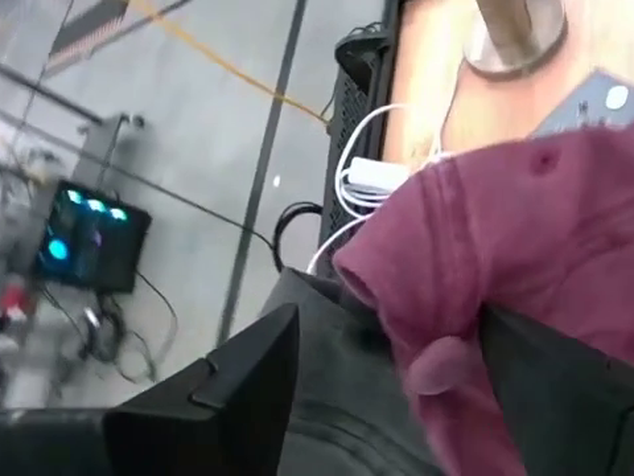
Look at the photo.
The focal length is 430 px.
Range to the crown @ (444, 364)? ~0.112 meters
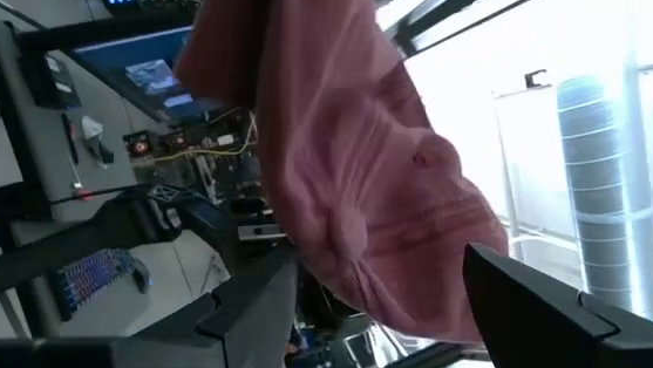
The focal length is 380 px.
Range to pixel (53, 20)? ~3.820 meters
